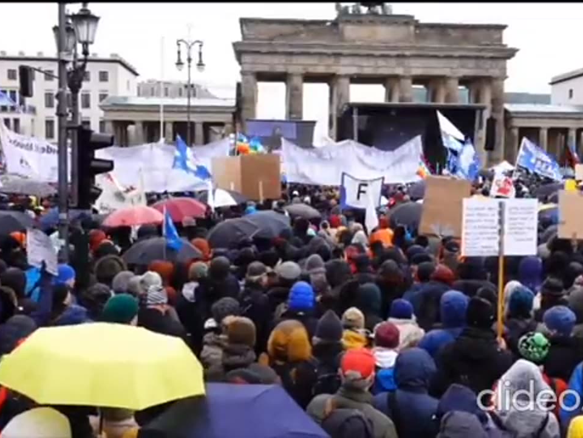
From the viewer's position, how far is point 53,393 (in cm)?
397

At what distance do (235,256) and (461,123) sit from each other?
45.2 metres

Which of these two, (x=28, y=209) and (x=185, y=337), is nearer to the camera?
(x=185, y=337)

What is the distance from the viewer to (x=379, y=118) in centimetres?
5220

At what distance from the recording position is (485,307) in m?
5.58

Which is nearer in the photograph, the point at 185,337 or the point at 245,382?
the point at 245,382

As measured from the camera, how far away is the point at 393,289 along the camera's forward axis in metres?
8.09

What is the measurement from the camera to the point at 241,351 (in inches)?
214

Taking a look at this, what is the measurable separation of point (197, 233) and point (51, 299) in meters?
5.20

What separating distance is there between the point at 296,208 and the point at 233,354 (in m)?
9.39

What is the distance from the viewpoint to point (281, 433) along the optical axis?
3.79 m

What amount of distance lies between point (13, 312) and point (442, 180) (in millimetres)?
5560

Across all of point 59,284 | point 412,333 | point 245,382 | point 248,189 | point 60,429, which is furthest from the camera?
point 248,189

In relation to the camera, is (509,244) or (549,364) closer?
(549,364)

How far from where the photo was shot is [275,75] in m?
69.5

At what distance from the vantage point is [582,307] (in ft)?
21.1

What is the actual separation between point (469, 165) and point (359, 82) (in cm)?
5501

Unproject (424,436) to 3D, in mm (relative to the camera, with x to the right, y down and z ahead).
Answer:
(694, 1130, 5004)

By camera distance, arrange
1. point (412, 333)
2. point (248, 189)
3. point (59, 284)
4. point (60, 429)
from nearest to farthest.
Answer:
point (60, 429) < point (412, 333) < point (59, 284) < point (248, 189)

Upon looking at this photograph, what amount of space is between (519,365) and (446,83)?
6651 centimetres

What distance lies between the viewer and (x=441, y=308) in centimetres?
653

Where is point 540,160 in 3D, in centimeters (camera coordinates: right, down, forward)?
(515, -120, 1988)

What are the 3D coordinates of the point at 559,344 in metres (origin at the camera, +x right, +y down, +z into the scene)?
(1.64, 0.77, 5.88)
